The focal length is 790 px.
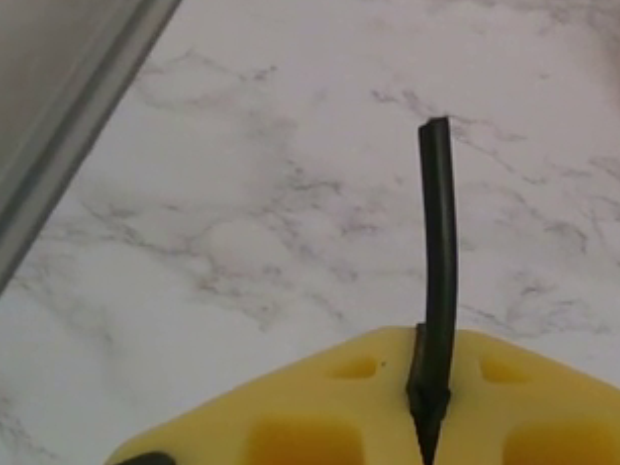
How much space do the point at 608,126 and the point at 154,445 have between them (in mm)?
448

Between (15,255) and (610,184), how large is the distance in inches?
13.28

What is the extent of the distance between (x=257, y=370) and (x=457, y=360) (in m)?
0.34

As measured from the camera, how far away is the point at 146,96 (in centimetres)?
48.9

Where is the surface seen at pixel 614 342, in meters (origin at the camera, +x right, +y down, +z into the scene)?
(0.162, 0.059, 0.410)

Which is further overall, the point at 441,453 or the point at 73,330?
the point at 73,330

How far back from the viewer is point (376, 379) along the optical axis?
8.1 cm

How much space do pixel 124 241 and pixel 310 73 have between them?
14.9 centimetres

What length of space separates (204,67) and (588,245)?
25.6 cm

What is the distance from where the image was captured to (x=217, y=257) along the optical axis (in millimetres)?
442

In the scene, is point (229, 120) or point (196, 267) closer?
point (196, 267)

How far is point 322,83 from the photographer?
488 mm

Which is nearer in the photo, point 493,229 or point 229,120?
point 493,229

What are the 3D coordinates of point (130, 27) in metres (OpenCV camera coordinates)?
(-0.117, -0.134, 0.523)

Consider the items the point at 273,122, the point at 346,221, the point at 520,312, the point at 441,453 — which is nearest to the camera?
the point at 441,453

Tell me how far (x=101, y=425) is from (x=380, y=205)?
0.18 meters

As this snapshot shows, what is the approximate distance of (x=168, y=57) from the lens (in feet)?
1.64

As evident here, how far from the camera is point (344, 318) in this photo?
42.5 cm

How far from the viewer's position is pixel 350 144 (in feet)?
1.54

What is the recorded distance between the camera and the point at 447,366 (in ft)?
0.27

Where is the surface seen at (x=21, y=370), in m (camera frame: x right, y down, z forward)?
(-0.140, 0.066, 0.421)

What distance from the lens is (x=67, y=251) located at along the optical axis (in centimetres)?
44.8

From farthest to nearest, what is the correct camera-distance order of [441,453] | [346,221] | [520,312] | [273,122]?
[273,122], [346,221], [520,312], [441,453]
